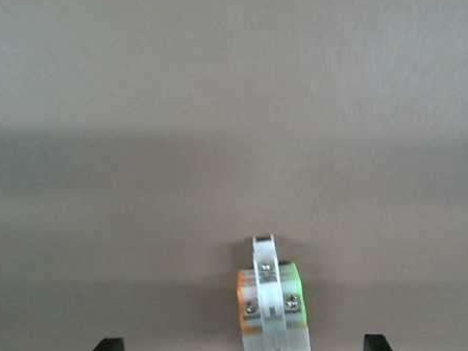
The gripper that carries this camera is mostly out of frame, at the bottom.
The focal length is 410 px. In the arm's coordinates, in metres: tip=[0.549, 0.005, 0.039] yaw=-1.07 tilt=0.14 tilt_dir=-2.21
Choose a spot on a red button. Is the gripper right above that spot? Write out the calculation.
Red button: at (271, 326)
Spot straight below the gripper: (246, 326)
Gap right in the picture ≈ 0.011 m
Gap up in the picture ≈ 0.001 m
Picture right, in the arm's axes = (cos(yaw), sin(yaw)) = (cos(-1.07), sin(-1.07)) = (0.480, -0.877)
Picture up, in the arm's axes = (-sin(yaw), cos(yaw)) = (0.877, 0.480)
Move = gap right × picture right + gap up × picture up = 0.011 × (0.480, -0.877) + 0.001 × (0.877, 0.480) = (0.006, -0.009) m
Target = tip + move = (0.549, 0.005) + (0.006, -0.009) = (0.555, -0.004) m
Distance to move = √(0.006² + (-0.009)²) = 0.011 m
Lined up (within 0.02 m)? 0.011 < 0.02, so yes
